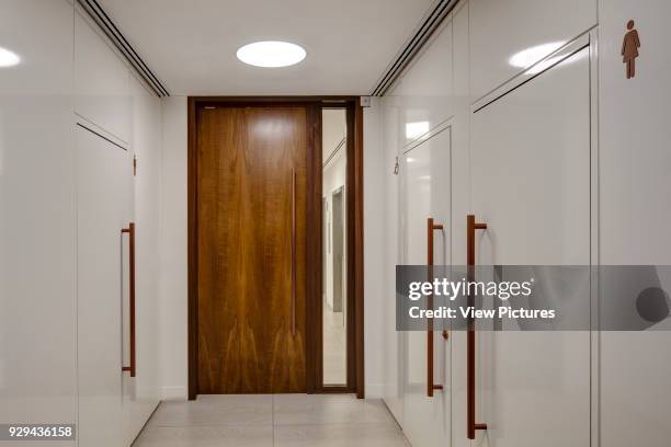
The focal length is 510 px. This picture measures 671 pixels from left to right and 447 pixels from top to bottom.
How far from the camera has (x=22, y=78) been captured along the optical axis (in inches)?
67.6

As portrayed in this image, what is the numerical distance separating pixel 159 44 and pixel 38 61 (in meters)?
1.12

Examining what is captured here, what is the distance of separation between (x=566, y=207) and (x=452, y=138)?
1.05m

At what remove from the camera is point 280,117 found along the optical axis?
13.6ft

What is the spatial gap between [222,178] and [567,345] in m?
3.20

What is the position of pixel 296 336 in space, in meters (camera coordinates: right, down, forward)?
(-0.32, 0.92, 4.14)

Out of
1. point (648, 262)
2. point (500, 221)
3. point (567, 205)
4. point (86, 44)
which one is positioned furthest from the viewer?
point (86, 44)

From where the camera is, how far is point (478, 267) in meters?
2.04

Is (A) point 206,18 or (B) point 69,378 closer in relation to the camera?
(B) point 69,378

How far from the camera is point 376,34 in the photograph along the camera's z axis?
277cm

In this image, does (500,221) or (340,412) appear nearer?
(500,221)

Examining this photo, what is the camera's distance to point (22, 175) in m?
1.72

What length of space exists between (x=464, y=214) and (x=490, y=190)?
0.31 metres

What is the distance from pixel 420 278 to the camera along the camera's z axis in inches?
117

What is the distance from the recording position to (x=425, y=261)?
2.84m

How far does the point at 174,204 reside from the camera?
4035 mm

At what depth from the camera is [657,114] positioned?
1021mm

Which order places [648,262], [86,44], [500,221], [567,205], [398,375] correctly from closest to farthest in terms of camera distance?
[648,262] → [567,205] → [500,221] → [86,44] → [398,375]

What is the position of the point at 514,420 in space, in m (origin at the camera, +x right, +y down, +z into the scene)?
(0.60, 0.66, 1.72)

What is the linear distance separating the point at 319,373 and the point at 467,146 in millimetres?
2607

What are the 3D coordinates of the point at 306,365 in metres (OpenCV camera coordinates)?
(-0.24, 1.15, 4.15)

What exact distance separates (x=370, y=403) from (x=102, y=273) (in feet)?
7.51

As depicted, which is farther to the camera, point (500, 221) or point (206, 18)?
point (206, 18)
